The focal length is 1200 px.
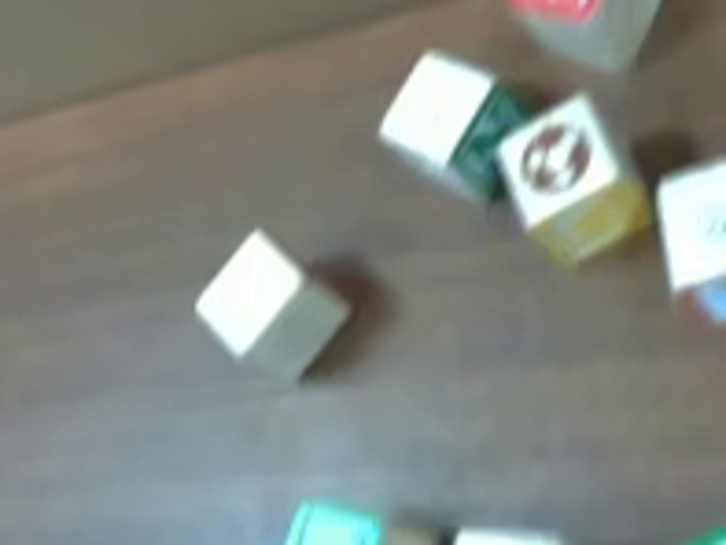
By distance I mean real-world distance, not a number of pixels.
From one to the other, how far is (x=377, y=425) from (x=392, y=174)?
0.283ft

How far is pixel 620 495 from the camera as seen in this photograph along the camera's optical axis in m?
0.314

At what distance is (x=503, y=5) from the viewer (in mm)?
399

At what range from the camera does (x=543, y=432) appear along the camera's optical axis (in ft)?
1.093

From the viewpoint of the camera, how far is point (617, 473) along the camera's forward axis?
12.46 inches

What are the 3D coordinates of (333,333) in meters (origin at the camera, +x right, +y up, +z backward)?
(-0.009, -0.019, -0.386)

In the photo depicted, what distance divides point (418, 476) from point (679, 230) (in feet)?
0.355

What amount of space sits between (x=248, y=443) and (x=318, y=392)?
3.0 centimetres

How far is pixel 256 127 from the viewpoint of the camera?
1.454ft

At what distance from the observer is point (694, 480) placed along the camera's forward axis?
30.4 centimetres

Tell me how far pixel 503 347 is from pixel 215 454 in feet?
0.351

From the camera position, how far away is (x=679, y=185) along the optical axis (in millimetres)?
303

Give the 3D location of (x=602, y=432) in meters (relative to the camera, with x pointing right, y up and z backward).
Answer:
(0.066, -0.044, -0.323)

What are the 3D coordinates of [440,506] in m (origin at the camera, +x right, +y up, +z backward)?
(0.023, -0.067, -0.342)

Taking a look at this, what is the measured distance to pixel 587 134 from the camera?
1.062ft

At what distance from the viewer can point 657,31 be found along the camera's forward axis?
361 mm

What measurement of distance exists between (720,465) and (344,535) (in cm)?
10.0
